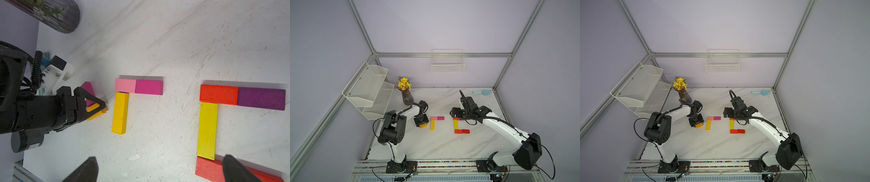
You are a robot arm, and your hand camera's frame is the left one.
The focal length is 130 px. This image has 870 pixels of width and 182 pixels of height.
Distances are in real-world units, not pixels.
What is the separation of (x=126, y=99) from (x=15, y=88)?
0.587ft

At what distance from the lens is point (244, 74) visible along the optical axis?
0.683ft

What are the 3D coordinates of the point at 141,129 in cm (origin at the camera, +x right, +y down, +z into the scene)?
(-0.6, 7.9, 30.4)

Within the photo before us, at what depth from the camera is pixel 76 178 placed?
0.080 metres

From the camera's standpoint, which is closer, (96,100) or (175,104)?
(175,104)

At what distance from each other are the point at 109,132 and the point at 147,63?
0.191m

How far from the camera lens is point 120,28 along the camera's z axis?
1.155 ft

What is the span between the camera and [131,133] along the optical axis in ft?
1.036

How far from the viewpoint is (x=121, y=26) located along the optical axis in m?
0.350

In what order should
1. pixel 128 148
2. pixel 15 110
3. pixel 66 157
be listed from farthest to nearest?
pixel 66 157 > pixel 128 148 > pixel 15 110

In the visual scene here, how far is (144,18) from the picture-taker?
31.6 cm

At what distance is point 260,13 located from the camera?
199mm

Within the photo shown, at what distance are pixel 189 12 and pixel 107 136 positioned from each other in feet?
1.088

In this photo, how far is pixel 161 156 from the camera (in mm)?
275

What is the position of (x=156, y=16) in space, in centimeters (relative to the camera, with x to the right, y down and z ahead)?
(2.7, -16.0, 30.0)

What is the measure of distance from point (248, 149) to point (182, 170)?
0.121 m

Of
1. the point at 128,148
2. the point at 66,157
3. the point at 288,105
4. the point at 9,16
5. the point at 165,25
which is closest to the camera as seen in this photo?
the point at 288,105

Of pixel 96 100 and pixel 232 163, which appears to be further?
pixel 96 100

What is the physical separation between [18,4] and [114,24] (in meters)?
0.227

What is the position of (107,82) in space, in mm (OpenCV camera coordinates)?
(-97, -21, 363)

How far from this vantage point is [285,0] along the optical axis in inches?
7.24
